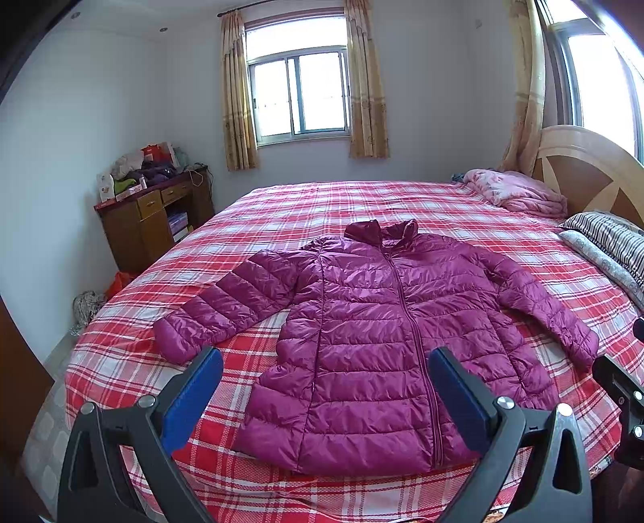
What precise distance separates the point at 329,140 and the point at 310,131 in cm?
23.3

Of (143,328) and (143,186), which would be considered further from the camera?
(143,186)

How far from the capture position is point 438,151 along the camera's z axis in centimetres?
197.9

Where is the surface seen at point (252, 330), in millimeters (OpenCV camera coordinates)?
(-126, 94, 419)

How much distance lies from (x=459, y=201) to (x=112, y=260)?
261.3cm

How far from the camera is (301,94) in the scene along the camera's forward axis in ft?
6.463

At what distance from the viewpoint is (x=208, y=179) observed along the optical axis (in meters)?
2.340

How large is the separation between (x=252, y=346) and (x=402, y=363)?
232 millimetres

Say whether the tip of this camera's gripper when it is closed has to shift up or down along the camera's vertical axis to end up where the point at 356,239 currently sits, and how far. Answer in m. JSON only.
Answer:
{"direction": "up", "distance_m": 0.135}

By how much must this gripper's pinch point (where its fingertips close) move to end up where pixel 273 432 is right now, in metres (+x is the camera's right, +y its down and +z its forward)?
(-0.055, 0.137, 0.102)

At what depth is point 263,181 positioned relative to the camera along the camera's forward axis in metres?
2.376

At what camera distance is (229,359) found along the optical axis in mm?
350

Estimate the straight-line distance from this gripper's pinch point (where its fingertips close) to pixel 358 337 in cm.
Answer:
23.6

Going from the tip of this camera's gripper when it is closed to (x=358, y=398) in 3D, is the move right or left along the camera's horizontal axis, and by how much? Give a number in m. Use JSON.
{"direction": "right", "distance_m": 0.042}

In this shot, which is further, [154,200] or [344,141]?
[344,141]

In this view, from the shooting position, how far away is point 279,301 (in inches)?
18.71

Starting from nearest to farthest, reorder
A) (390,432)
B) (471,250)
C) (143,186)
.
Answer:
(390,432) → (471,250) → (143,186)

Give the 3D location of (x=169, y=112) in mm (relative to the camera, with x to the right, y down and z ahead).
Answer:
(-1754, -1872, 1943)

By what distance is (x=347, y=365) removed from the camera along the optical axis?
31.4cm

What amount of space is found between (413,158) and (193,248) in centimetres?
210.8

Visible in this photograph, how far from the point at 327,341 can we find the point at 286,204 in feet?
3.011

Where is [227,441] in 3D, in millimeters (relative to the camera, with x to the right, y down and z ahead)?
(-116, 199, 236)

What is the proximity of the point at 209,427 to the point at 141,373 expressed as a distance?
179mm

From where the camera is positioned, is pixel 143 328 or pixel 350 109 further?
pixel 350 109

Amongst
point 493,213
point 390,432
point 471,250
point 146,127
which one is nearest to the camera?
point 390,432

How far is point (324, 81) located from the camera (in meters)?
1.880

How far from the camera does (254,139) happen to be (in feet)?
6.931
